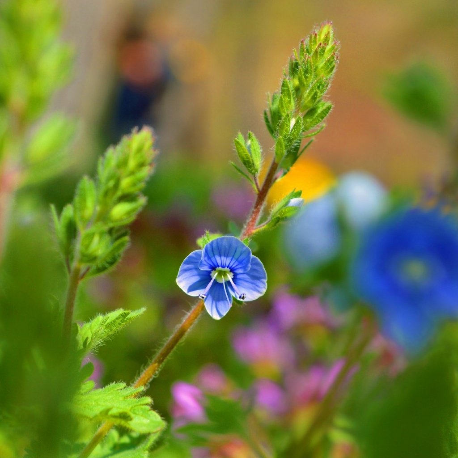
Say the depth of the green leaf near (117,407). Give it in cm. -> 10.9 cm.
In terms of distance from the camera, by what margin does the surface at (391,254) exceed the blue flower near (222,274)? Give it in cm. -> 5.0 cm.
Could you estimate how far the green bud cluster near (302,95) is from the camera? Give it in cm. -> 11.5 cm.
